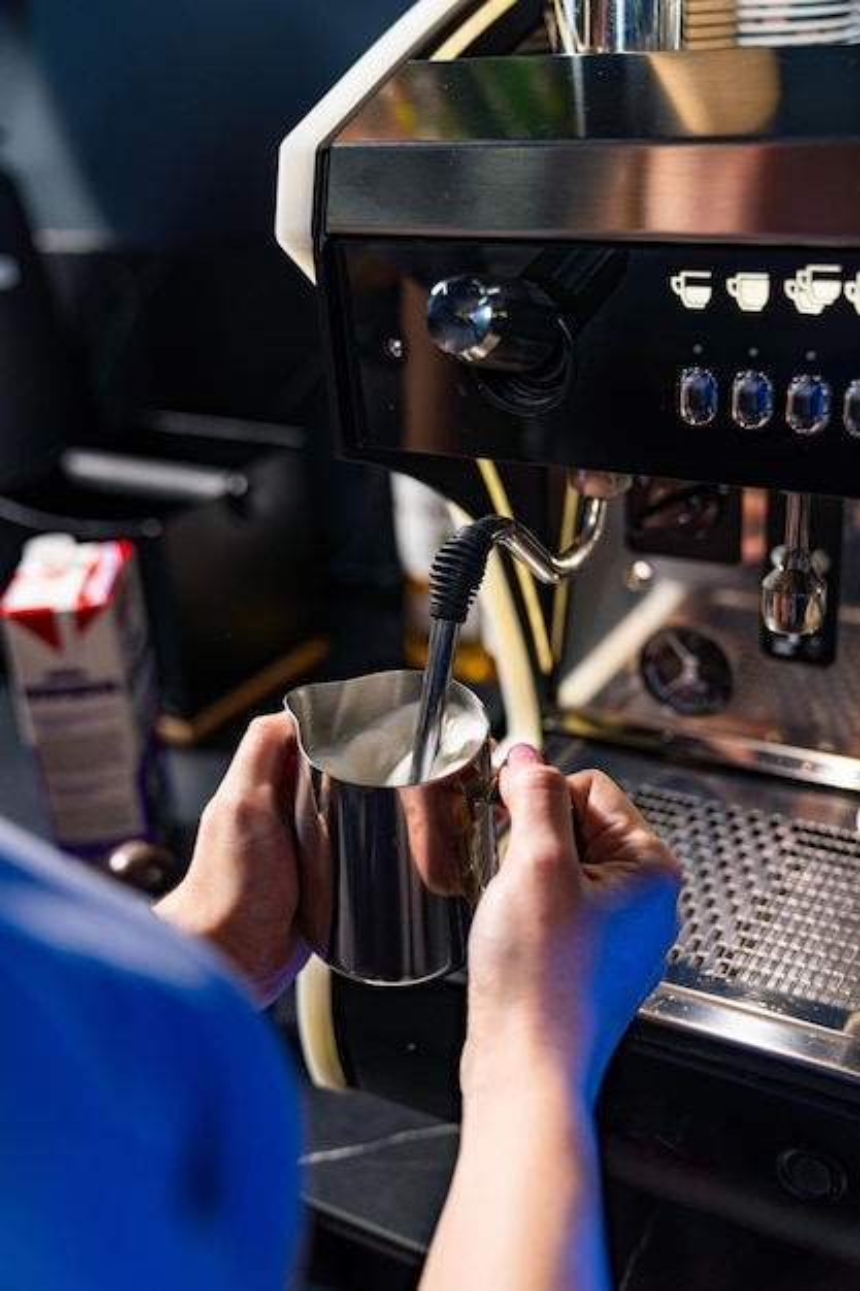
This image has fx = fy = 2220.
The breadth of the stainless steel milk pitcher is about 7.5 centimeters.
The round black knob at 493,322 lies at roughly 87.9 centimeters from the camera.
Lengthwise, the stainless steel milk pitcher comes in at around 12.0 centimeters.
